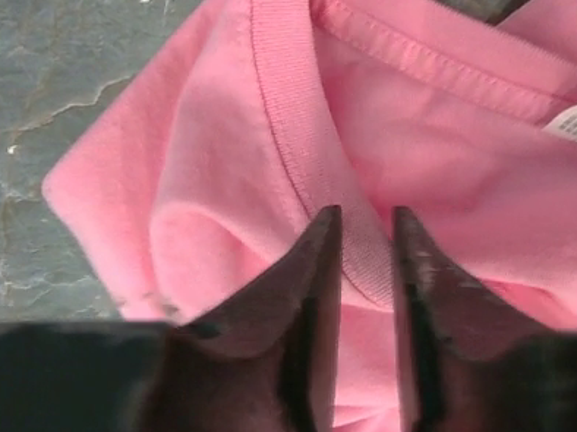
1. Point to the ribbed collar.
(292, 88)
